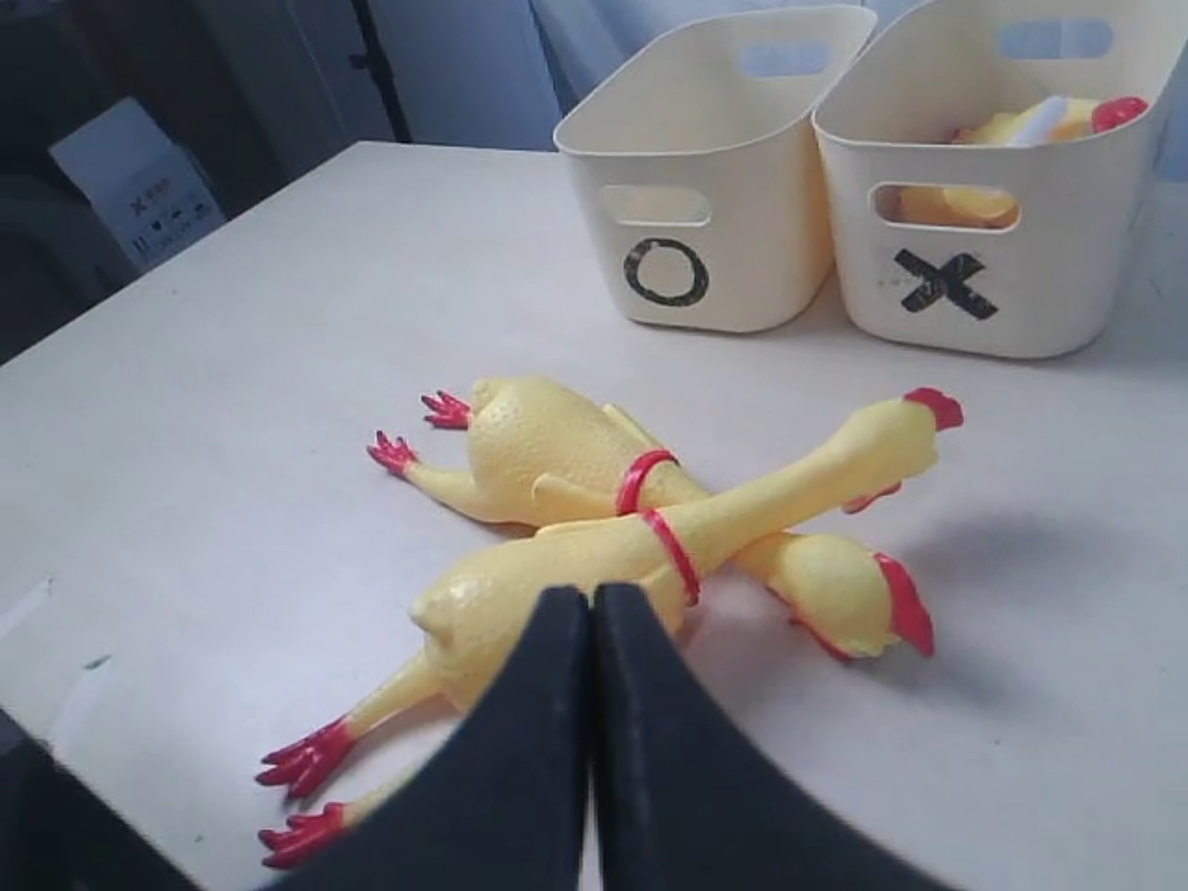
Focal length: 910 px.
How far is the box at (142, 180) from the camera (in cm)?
172.0
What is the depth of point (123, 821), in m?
0.453
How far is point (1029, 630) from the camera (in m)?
0.409
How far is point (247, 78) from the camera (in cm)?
190.3
